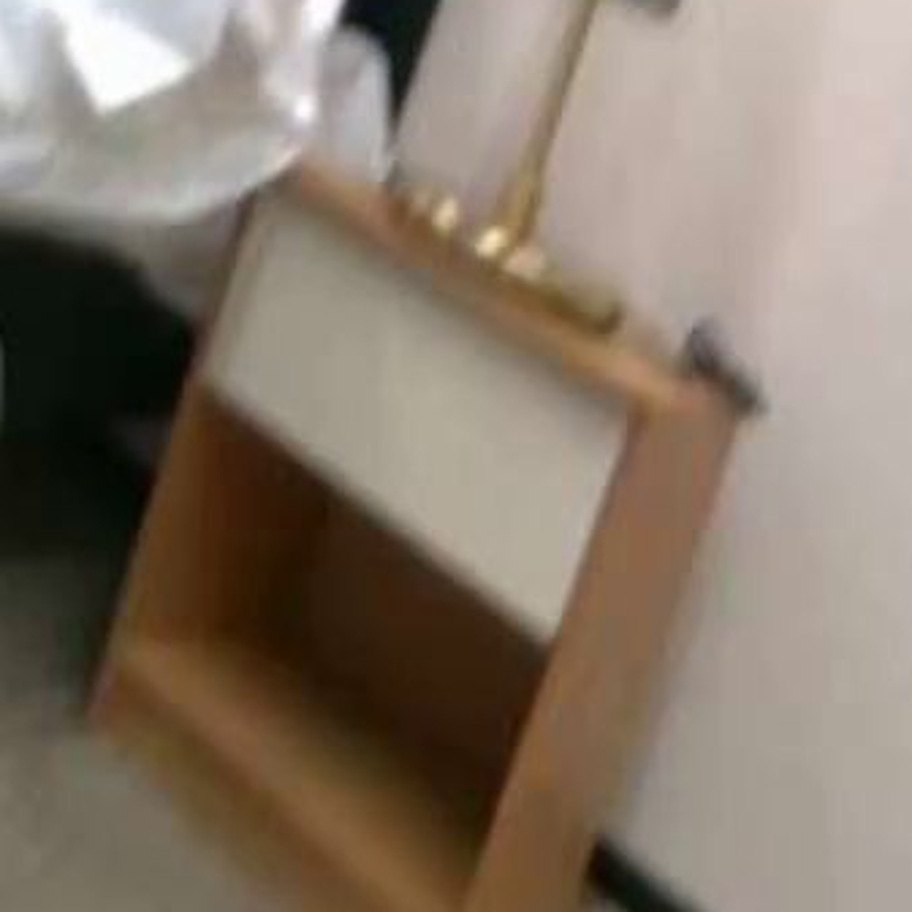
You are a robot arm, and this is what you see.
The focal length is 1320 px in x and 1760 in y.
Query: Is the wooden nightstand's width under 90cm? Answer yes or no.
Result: Yes.
